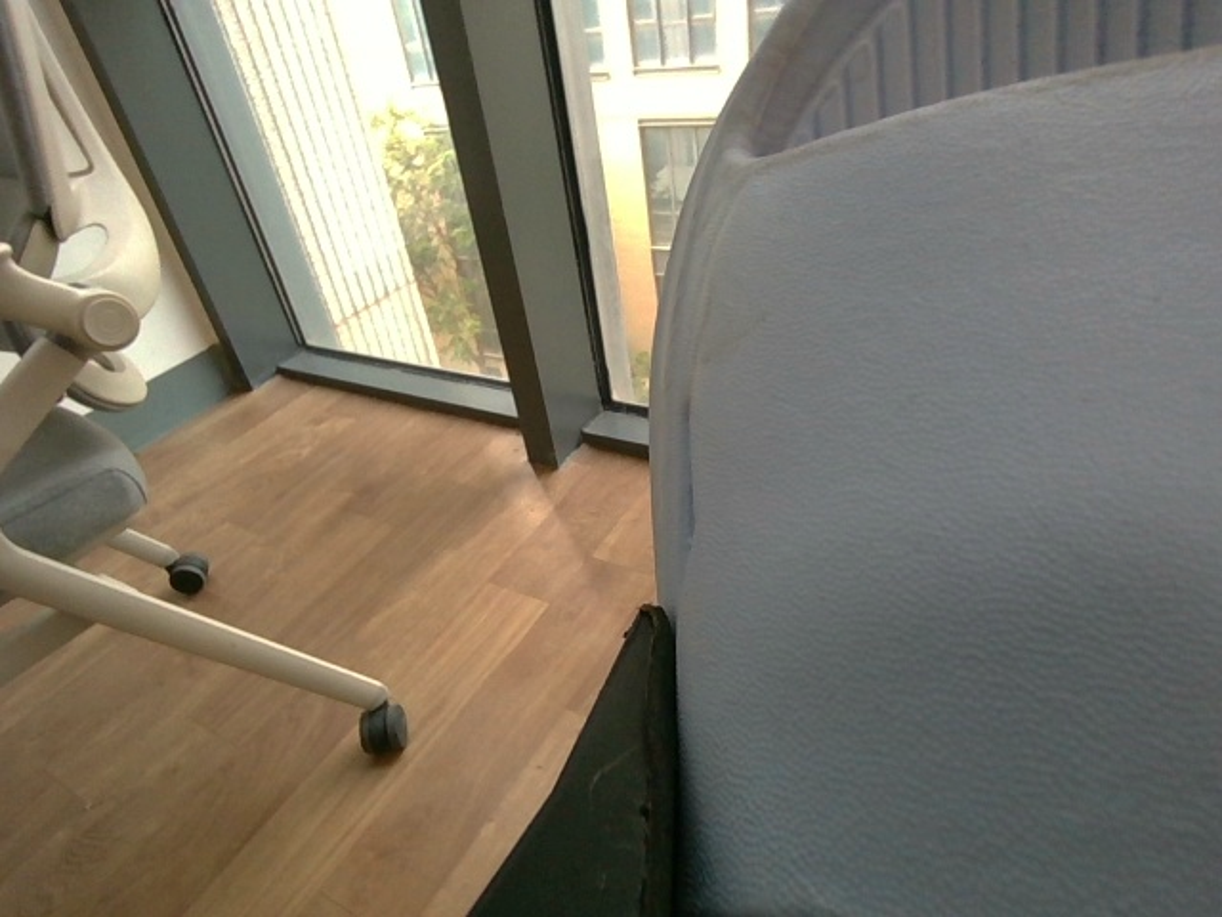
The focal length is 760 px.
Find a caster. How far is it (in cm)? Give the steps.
Position in the image: (384, 725)
Edge pixels: (359, 731), (408, 725)
Size in the image = sqrt((408 - 359)^2 + (731 - 725)^2) = 49 px
Actual size: about 5.0 cm
Distance from the camera = focal length * actual size / size in the image = 760 * 5.0 / 49 = 77.6 cm
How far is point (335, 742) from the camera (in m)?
0.822
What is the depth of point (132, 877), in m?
0.734
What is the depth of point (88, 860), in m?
0.758
